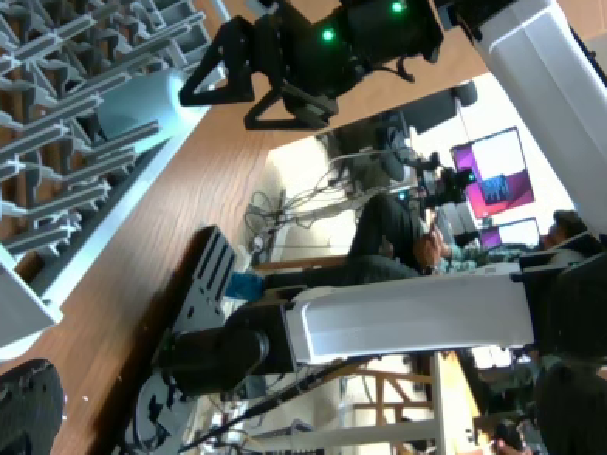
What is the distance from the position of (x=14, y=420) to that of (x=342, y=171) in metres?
3.064

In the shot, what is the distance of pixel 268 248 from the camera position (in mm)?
2743

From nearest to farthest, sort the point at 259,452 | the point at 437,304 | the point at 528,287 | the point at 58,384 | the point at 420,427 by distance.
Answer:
the point at 58,384
the point at 528,287
the point at 437,304
the point at 420,427
the point at 259,452

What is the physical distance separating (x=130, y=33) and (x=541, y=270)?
1.704 ft

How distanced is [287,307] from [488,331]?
169 mm

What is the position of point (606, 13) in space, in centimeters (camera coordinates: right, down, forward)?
(46.2, -32.7, 74.9)

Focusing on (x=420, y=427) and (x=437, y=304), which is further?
(x=420, y=427)

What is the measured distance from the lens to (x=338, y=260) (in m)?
2.201

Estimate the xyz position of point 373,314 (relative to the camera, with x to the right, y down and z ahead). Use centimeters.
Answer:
(5.9, 7.3, 42.7)

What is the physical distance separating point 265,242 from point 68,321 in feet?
7.490

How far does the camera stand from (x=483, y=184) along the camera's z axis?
2.874m

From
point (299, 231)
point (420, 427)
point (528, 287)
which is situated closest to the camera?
point (528, 287)

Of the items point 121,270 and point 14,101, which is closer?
point 14,101

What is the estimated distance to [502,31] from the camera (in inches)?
13.12

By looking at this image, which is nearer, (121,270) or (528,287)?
(528,287)

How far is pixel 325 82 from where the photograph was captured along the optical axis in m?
0.402

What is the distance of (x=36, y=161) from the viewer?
16.46 inches

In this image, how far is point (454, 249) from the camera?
2303 millimetres

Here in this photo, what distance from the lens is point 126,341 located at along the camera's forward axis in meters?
0.493

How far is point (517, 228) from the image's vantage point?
2.969 m

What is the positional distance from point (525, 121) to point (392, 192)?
1.940 meters

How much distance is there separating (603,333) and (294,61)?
0.304 m

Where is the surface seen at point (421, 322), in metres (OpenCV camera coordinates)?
(0.096, 0.077, 0.411)
